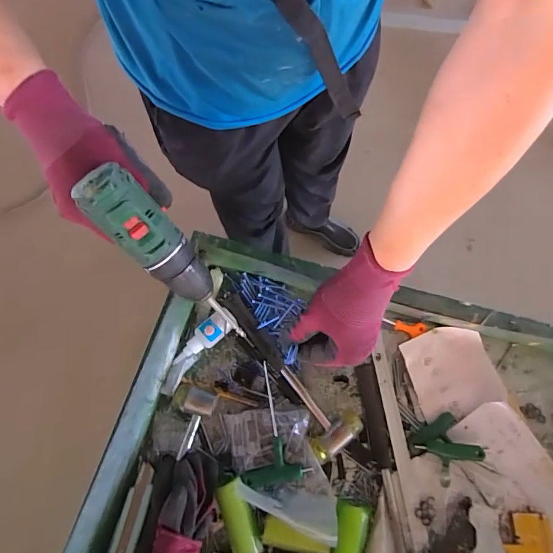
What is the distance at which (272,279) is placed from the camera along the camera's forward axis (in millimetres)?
597

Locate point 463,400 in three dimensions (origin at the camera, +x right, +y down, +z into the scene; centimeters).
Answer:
(26.7, 17.6, 54.5)

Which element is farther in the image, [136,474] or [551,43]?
[136,474]

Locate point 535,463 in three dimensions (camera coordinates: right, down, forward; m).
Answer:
(0.357, 0.256, 0.524)

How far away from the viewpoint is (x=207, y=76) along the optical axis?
44.9 centimetres

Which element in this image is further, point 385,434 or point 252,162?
point 252,162

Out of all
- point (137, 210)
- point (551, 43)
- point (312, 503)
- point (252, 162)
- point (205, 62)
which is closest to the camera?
point (551, 43)

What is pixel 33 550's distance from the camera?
0.99 metres

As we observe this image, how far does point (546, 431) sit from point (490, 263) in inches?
28.30

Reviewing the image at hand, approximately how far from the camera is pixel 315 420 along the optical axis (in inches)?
21.88

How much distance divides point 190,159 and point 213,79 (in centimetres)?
17.3

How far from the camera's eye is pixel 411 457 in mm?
525

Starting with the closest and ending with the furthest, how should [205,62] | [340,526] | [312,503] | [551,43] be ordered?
[551,43] → [205,62] → [340,526] → [312,503]

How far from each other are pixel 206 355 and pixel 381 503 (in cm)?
30.5

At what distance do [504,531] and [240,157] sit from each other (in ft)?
2.06

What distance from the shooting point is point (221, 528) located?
1.712 ft

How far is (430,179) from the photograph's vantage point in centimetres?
30.2

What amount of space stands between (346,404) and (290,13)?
484mm

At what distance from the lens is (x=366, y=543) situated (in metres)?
0.49

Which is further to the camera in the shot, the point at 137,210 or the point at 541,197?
the point at 541,197

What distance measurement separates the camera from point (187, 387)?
54.9cm

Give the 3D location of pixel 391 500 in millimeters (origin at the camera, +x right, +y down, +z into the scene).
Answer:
(148, 285, 505)

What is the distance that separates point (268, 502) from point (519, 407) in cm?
37.3
